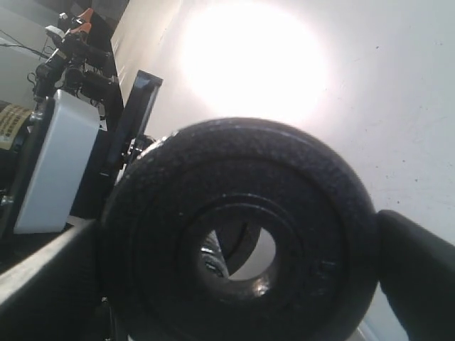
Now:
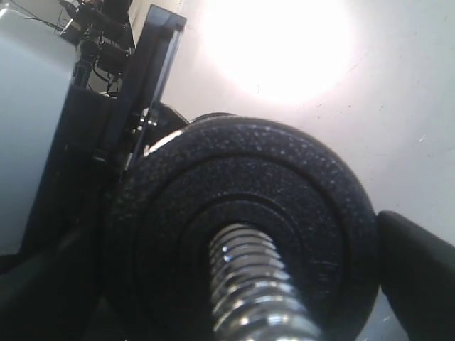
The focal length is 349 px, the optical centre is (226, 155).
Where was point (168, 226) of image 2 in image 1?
moved
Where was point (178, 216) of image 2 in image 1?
moved
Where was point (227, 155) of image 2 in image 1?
moved
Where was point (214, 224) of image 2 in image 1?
moved
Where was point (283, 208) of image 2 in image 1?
moved
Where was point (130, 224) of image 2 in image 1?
moved
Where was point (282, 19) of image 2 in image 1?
[239, 69]
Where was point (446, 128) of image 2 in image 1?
hidden
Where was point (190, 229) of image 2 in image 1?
moved
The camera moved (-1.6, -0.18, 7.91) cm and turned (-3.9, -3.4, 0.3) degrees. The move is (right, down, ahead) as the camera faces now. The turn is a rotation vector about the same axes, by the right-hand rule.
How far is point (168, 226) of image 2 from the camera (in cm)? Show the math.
Same point in image 1: it moved, so can't triangulate
Depth by eye ≈ 9.4 cm
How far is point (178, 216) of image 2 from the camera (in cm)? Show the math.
Same point in image 1: it moved, so can't triangulate
Depth by eye ≈ 9.4 cm
